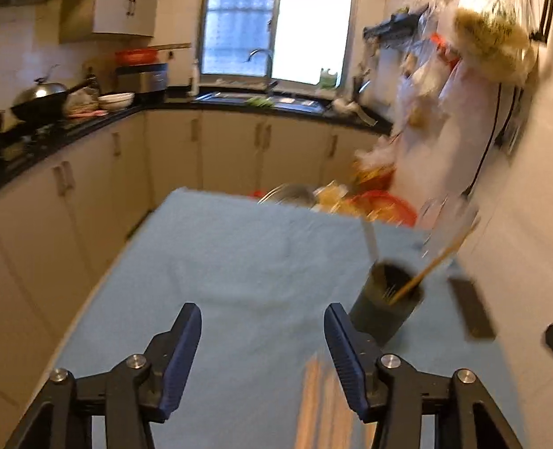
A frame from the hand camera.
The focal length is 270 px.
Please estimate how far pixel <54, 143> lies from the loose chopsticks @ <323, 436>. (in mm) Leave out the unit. 1137
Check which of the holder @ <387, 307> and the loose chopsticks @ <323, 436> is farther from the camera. holder
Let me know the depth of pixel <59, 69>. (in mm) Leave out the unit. 1016
